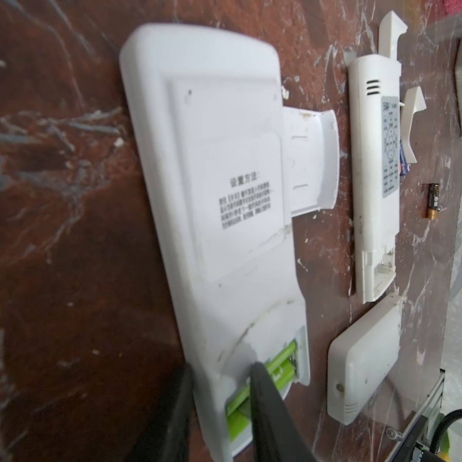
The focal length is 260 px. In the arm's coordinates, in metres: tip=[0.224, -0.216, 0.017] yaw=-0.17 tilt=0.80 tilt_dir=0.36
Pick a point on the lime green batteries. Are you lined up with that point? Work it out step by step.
Lime green batteries: at (282, 365)
Where the gripper would land if lowered vertically: (218, 380)
Error right in the picture ≈ 0.030 m
Error up in the picture ≈ -0.004 m
Picture right, in the arm's axes = (cos(yaw), sin(yaw)) = (cos(-0.17), sin(-0.17)) = (0.986, -0.169)
Picture up, in the arm's axes = (-sin(yaw), cos(yaw)) = (0.169, 0.986)
Move = error right × picture right + error up × picture up = 0.030 × (0.986, -0.169) + (-0.004) × (0.169, 0.986) = (0.029, -0.009) m
Target = tip + move = (0.224, -0.216) + (0.029, -0.009) = (0.253, -0.225) m
Length of the move = √(0.029² + (-0.009)²) = 0.030 m
Lined up (within 0.02 m)? 0.030 ≥ 0.02, so no
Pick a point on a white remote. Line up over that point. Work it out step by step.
White remote: at (212, 160)
Where the gripper would land if lowered vertically: (218, 380)
Error right in the picture ≈ -0.007 m
Error up in the picture ≈ 0.072 m
Picture right, in the arm's axes = (cos(yaw), sin(yaw)) = (cos(-0.17), sin(-0.17)) = (0.986, -0.169)
Picture up, in the arm's axes = (-sin(yaw), cos(yaw)) = (0.169, 0.986)
Move = error right × picture right + error up × picture up = -0.007 × (0.986, -0.169) + 0.072 × (0.169, 0.986) = (0.005, 0.072) m
Target = tip + move = (0.224, -0.216) + (0.005, 0.072) = (0.229, -0.144) m
Length of the move = √(0.005² + 0.072²) = 0.072 m
Lined up already (within 0.02 m)? 0.072 ≥ 0.02, so no
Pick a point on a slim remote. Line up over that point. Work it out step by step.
Slim remote: at (372, 180)
Where the gripper would land if lowered vertically: (218, 380)
Error right in the picture ≈ 0.128 m
Error up in the picture ≈ 0.075 m
Picture right, in the arm's axes = (cos(yaw), sin(yaw)) = (cos(-0.17), sin(-0.17)) = (0.986, -0.169)
Picture up, in the arm's axes = (-sin(yaw), cos(yaw)) = (0.169, 0.986)
Move = error right × picture right + error up × picture up = 0.128 × (0.986, -0.169) + 0.075 × (0.169, 0.986) = (0.139, 0.052) m
Target = tip + move = (0.224, -0.216) + (0.139, 0.052) = (0.363, -0.164) m
Length of the move = √(0.139² + 0.052²) = 0.148 m
Lined up already (within 0.02 m)? 0.148 ≥ 0.02, so no
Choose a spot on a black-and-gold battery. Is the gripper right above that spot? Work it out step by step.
Black-and-gold battery: at (432, 201)
Where the gripper would land if lowered vertically: (218, 380)
Error right in the picture ≈ 0.371 m
Error up in the picture ≈ 0.065 m
Picture right, in the arm's axes = (cos(yaw), sin(yaw)) = (cos(-0.17), sin(-0.17)) = (0.986, -0.169)
Picture up, in the arm's axes = (-sin(yaw), cos(yaw)) = (0.169, 0.986)
Move = error right × picture right + error up × picture up = 0.371 × (0.986, -0.169) + 0.065 × (0.169, 0.986) = (0.377, 0.001) m
Target = tip + move = (0.224, -0.216) + (0.377, 0.001) = (0.601, -0.215) m
Length of the move = √(0.377² + 0.001²) = 0.377 m
Lined up (within 0.02 m)? 0.377 ≥ 0.02, so no
